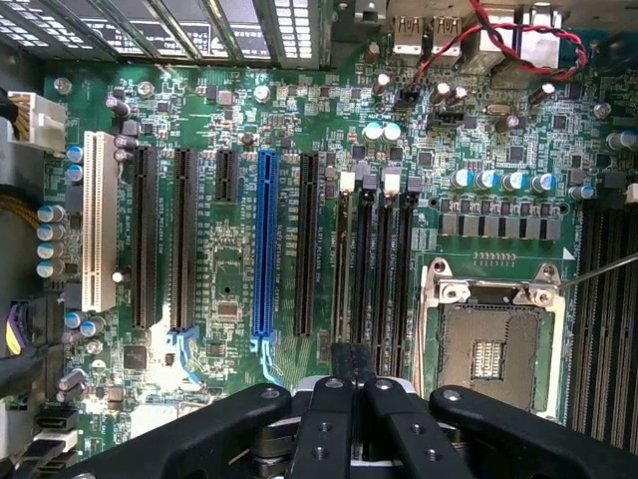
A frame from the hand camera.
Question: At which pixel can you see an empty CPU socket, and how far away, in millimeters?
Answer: (493, 349), 199 mm

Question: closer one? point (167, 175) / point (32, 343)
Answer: point (32, 343)

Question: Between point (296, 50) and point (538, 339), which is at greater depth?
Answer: point (538, 339)

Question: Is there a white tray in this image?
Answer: no

